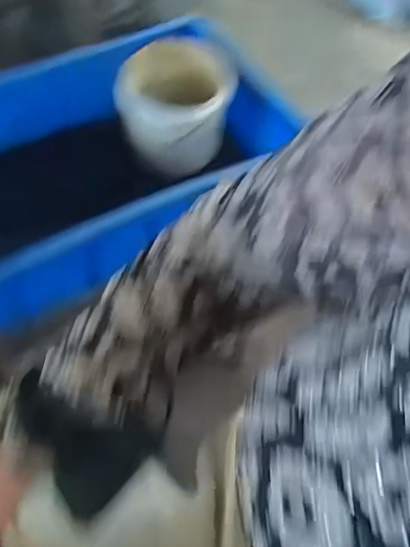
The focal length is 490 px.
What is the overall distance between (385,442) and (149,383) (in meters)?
0.17

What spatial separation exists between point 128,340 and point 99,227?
30.4 centimetres

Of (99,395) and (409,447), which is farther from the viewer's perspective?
(99,395)

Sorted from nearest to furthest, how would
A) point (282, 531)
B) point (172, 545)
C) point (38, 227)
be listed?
1. point (282, 531)
2. point (172, 545)
3. point (38, 227)

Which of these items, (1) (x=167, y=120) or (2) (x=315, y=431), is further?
(1) (x=167, y=120)

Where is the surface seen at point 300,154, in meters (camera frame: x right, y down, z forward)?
(0.045, -0.057, 0.230)

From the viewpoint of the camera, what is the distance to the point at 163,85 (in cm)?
78.3

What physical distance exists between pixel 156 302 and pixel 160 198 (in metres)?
0.31

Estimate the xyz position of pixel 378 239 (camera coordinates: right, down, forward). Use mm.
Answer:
(71, -14, 201)

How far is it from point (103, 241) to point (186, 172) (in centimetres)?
27.3

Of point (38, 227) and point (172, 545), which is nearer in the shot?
point (172, 545)

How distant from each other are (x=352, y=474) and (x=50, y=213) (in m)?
0.82

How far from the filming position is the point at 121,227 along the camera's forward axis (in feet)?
1.91

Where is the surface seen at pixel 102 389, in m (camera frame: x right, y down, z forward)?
(-0.064, 0.072, 0.308)

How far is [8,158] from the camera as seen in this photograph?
82.0 centimetres

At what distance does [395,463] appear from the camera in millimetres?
163

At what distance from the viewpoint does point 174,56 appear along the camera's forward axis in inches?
28.20

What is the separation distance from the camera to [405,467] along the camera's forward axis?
16.1 centimetres

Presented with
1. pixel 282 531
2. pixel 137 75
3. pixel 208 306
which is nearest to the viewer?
pixel 282 531

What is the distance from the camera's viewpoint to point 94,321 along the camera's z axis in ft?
1.02

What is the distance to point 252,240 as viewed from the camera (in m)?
0.25

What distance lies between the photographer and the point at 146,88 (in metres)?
0.79

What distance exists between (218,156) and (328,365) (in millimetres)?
603
